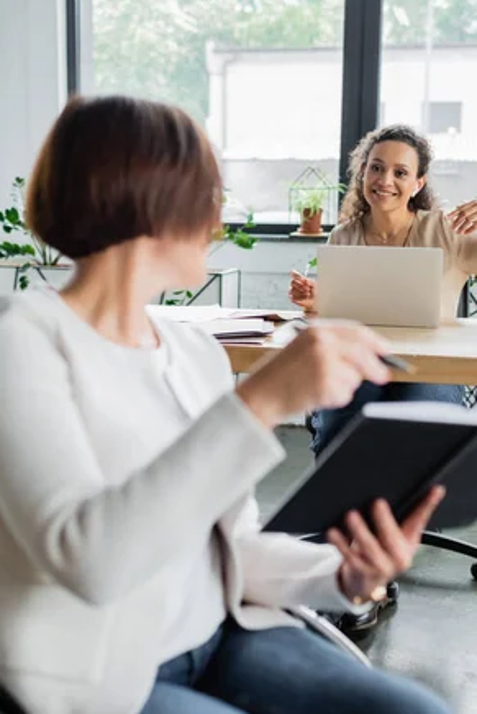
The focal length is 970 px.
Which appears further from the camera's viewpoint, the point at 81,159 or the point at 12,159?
the point at 12,159

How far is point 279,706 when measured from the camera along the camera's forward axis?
1.02 m

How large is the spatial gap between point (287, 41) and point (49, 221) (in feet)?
12.5

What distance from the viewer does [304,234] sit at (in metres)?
4.40

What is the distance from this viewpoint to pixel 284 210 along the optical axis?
466 centimetres

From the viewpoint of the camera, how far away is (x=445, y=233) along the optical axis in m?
2.90

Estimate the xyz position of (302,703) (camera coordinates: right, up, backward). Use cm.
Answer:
(7, -36, -101)

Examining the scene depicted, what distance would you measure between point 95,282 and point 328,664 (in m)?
0.49

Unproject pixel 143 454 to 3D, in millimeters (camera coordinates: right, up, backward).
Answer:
(-93, -95, -945)

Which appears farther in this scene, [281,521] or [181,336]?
[181,336]

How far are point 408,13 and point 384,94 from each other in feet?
1.18

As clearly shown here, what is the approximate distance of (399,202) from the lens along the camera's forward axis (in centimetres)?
287

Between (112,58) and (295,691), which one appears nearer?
(295,691)

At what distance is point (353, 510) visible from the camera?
98cm

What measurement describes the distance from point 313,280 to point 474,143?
2.11 m

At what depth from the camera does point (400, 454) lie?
3.01 ft

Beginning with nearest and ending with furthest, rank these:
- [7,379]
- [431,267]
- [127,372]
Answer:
[7,379], [127,372], [431,267]

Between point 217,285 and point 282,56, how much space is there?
1.21 m

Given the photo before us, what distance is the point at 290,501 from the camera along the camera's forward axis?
920mm

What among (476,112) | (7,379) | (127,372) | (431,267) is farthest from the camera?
(476,112)

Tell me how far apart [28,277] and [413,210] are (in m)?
1.99

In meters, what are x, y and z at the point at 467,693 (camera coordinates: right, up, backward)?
(0.50, -0.73, -2.11)

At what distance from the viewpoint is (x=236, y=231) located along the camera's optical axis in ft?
14.6
